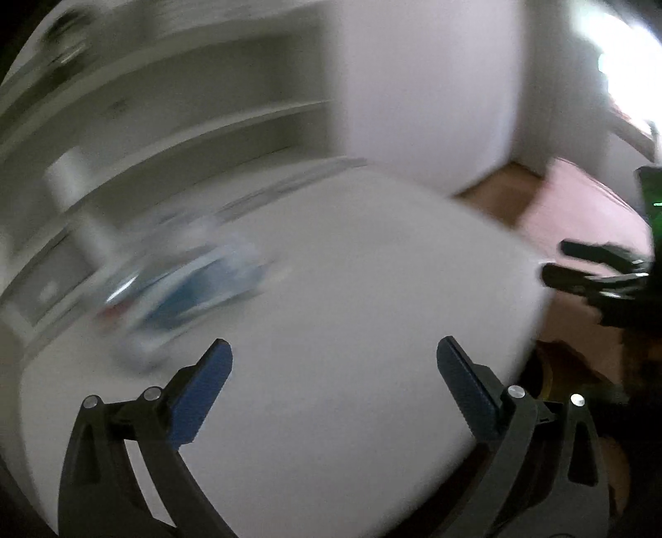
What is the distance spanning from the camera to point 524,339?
196 millimetres

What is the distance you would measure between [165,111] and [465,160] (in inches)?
61.69

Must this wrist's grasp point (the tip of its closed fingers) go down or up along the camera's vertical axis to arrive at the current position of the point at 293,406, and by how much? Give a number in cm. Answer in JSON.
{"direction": "down", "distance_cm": 7.3}

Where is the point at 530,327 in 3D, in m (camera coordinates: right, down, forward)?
(0.213, 0.062, 0.204)

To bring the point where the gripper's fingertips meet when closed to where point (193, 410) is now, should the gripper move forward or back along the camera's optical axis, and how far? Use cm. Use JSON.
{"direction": "back", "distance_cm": 6.2}

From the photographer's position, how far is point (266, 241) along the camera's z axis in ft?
1.041

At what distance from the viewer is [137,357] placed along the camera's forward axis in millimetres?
200

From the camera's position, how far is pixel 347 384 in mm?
190

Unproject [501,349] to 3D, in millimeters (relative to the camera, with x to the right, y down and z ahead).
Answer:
(163, 77, 194)

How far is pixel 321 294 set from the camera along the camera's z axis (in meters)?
0.256

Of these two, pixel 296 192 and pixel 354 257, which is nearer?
pixel 354 257

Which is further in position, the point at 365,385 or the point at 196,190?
the point at 196,190

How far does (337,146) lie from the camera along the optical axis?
1.620ft

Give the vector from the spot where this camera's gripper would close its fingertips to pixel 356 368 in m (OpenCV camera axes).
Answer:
(0.022, 0.048, 0.070)

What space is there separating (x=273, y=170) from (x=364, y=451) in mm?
483

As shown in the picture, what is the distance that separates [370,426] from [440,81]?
1207 millimetres

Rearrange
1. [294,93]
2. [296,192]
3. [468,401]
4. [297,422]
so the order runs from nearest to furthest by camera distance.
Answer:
1. [468,401]
2. [297,422]
3. [296,192]
4. [294,93]

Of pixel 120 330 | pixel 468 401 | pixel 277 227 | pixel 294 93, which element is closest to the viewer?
pixel 468 401

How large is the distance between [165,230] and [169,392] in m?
0.378

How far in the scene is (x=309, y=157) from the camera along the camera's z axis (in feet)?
1.690

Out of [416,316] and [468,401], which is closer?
[468,401]

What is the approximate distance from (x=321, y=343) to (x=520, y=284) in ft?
0.800

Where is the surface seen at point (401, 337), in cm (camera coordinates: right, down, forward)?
(6.4, 6.2, 21.7)

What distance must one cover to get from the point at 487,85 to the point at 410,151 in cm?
93.0

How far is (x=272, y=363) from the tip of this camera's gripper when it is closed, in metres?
0.100

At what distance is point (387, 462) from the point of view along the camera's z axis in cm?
14.3

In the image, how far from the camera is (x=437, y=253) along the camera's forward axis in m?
0.289
